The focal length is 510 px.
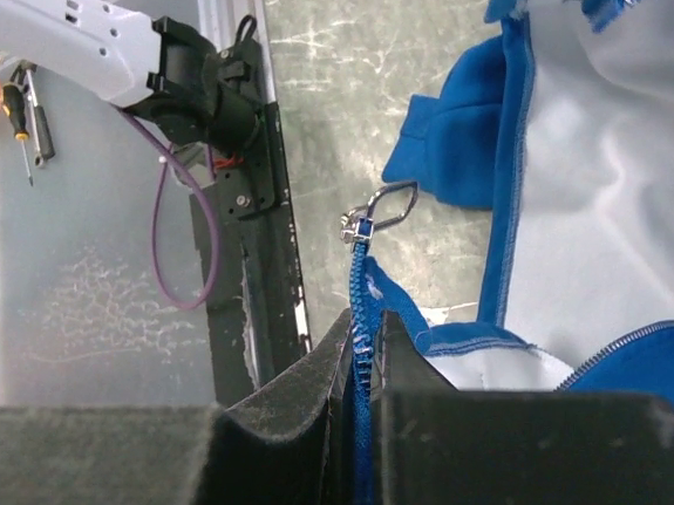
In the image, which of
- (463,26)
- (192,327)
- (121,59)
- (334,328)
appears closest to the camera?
(334,328)

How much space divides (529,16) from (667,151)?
0.143m

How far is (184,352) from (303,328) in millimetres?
149

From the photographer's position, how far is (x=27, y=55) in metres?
0.396

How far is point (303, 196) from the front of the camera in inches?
20.61

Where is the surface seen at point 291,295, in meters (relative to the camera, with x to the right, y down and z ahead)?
(-0.044, 0.043, 0.511)

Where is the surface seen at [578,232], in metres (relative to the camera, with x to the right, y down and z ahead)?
(0.192, -0.016, 0.385)

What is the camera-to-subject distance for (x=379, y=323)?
12.9 centimetres

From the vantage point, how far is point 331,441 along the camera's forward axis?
0.191 ft

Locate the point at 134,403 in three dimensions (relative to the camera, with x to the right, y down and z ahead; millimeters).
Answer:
(-224, 169, 591)

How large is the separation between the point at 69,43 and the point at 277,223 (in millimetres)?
228

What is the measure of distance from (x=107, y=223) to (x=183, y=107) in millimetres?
269

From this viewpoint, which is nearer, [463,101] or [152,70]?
[463,101]

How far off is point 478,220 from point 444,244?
3.6 centimetres

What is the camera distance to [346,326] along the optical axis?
0.414 ft

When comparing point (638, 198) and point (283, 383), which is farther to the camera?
point (638, 198)

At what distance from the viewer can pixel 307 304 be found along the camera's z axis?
502mm

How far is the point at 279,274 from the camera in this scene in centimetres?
52.1

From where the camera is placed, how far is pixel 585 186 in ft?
1.225

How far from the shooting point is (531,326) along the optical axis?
1.290 ft

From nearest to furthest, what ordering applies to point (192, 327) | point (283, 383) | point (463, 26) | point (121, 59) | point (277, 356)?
point (283, 383) → point (121, 59) → point (463, 26) → point (277, 356) → point (192, 327)

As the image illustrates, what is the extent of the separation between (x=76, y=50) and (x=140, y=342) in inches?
12.81
